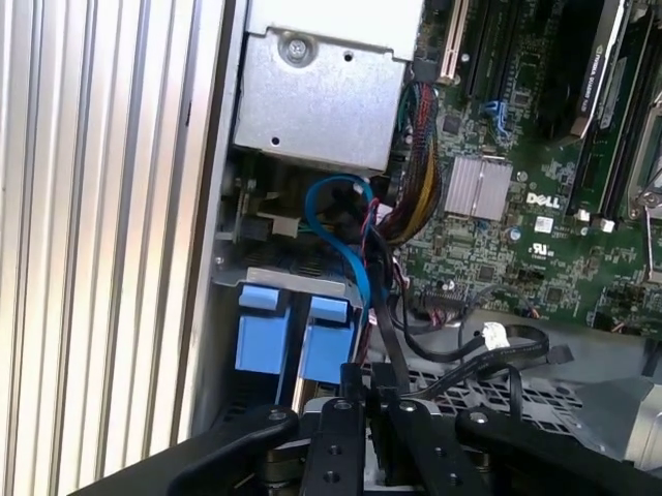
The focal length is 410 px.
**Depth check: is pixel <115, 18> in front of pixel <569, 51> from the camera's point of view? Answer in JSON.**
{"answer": false}

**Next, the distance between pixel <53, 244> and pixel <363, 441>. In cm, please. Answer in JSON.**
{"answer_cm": 34.0}

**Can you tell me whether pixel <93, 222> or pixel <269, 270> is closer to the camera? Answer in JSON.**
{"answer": "pixel <269, 270>"}

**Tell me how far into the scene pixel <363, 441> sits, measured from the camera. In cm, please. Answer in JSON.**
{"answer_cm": 9.5}

